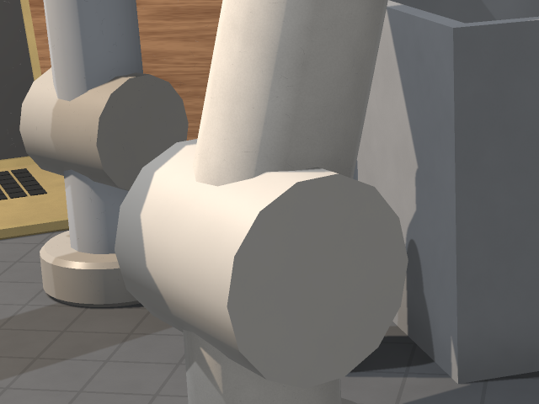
the point at column 328, row 372 depth from viewpoint - 613 millimeters
the point at column 49, row 182 compared to the point at column 210, row 257, nearer - the point at column 210, row 257
farthest of the point at column 235, row 43 and the point at column 110, row 177 - the point at column 110, row 177
